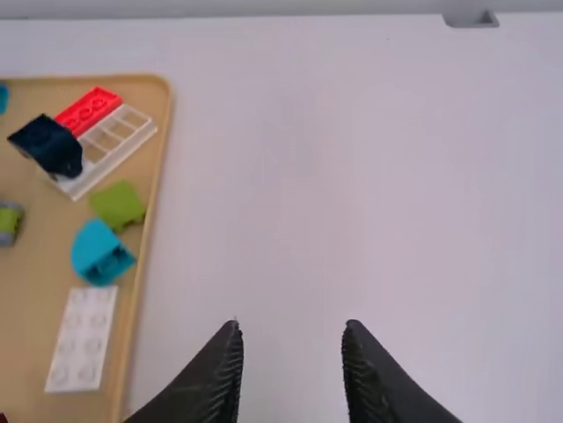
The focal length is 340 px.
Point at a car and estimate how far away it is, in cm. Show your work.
Location: (10, 211)
Edge pixels: (11, 202), (11, 244)
Span in the image = 244 - 202 = 42 px
Real span ≈ 3.2 cm
Depth = focal length * real span / span in the image = 340 * 3.2 / 42 = 25.9 cm
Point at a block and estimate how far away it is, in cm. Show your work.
Location: (118, 206)
Edge pixels: (108, 187), (127, 224)
Span in the image = sqrt((127 - 108)^2 + (224 - 187)^2) = 42 px
Real span ≈ 3.0 cm
Depth = focal length * real span / span in the image = 340 * 3.0 / 42 = 24.3 cm
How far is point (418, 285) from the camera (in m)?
0.246
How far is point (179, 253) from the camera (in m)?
0.257
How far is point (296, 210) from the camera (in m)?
0.277
